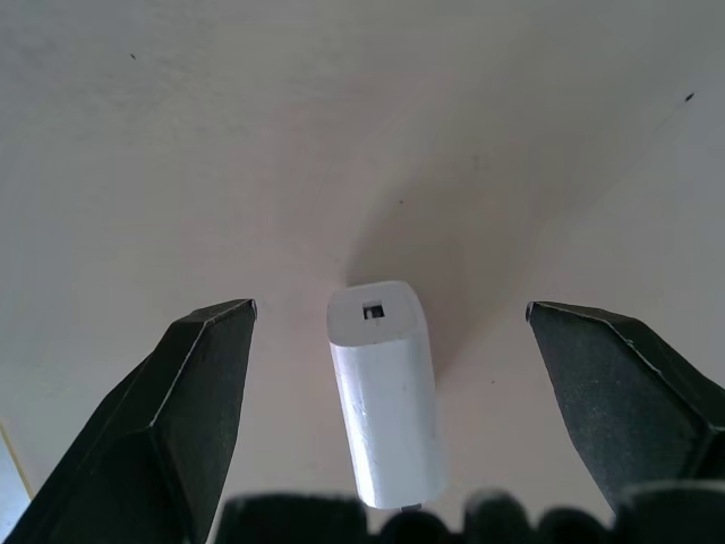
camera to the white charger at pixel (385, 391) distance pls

4 in

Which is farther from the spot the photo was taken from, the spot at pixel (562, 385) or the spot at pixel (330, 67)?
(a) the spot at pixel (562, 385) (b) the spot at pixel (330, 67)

(b)

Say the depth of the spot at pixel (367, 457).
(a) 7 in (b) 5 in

(b)

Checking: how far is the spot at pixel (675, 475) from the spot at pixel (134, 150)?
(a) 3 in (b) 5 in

(b)

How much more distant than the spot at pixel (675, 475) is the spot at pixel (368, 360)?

2 in

